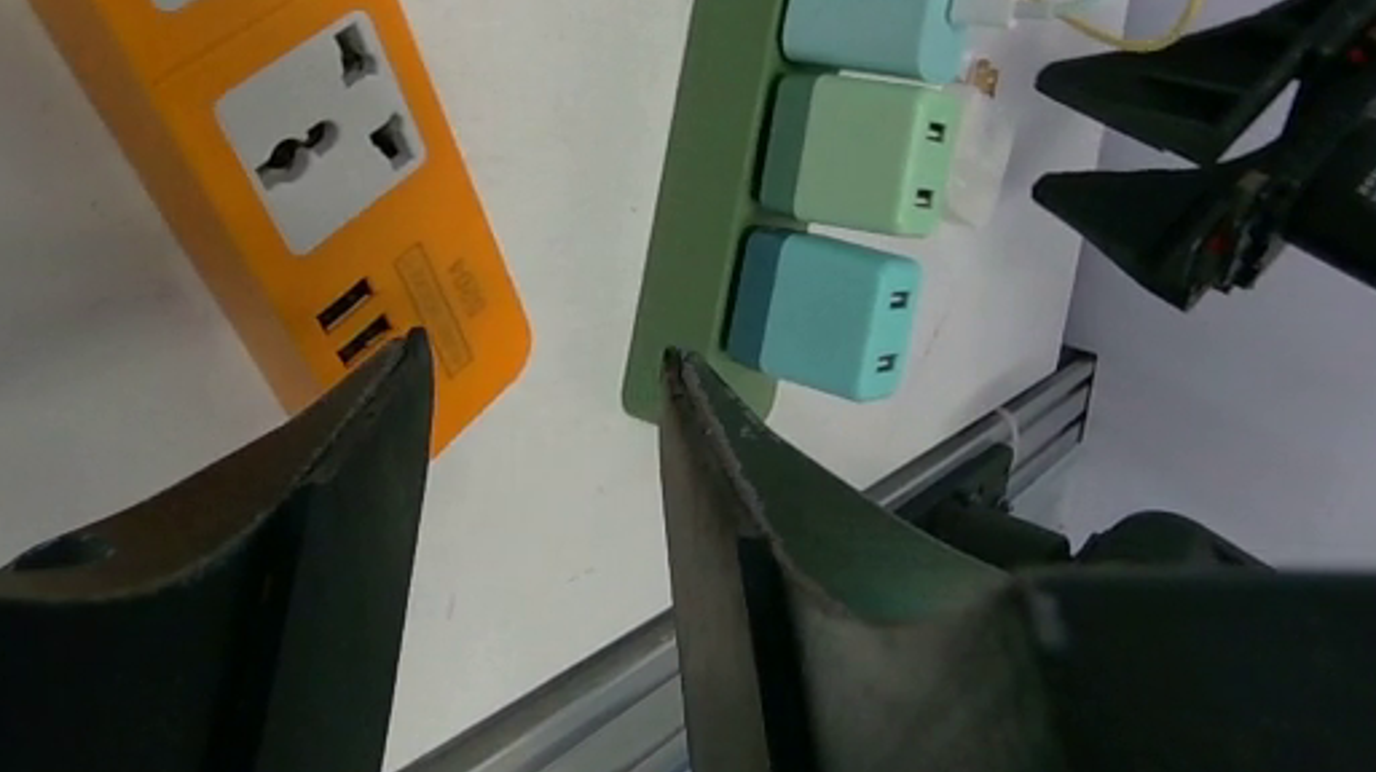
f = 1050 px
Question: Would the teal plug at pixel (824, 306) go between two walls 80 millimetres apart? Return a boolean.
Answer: True

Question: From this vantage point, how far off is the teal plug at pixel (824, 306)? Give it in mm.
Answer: 286

